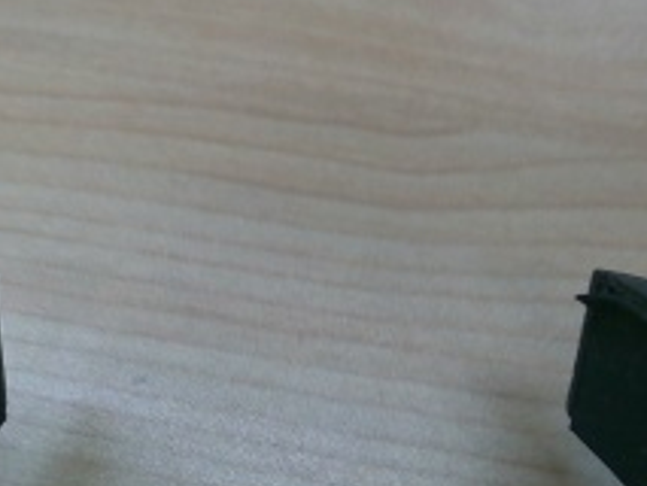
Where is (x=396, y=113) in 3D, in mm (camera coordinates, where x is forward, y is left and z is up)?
(149, -15, 28)

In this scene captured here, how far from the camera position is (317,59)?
156 mm

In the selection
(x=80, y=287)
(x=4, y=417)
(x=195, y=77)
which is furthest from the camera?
(x=195, y=77)

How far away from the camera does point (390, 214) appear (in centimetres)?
13.6

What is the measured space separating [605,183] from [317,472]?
3.27 inches

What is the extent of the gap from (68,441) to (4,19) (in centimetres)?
10.9

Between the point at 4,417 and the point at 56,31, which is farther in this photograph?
the point at 56,31

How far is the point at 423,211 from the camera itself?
0.448 ft

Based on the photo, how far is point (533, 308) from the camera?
0.127 metres

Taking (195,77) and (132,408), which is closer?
(132,408)

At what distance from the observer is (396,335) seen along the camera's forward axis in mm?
122

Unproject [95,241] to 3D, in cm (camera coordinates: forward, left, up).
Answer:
(12.7, 4.5, 0.0)

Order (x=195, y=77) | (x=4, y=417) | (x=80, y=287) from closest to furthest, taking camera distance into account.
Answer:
(x=4, y=417)
(x=80, y=287)
(x=195, y=77)

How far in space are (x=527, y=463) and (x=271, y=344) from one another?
0.046 meters

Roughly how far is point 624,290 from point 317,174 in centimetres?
6.7

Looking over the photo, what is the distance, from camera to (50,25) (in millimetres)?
157

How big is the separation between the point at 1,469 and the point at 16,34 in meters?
0.105

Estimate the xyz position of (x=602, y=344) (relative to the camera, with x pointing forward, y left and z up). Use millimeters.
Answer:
(91, -36, -13)

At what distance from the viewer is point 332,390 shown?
0.116 m

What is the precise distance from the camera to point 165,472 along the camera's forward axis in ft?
0.350

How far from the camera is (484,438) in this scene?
0.375 feet

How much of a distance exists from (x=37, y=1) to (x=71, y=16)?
1.1 cm

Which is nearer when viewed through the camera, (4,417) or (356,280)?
(4,417)
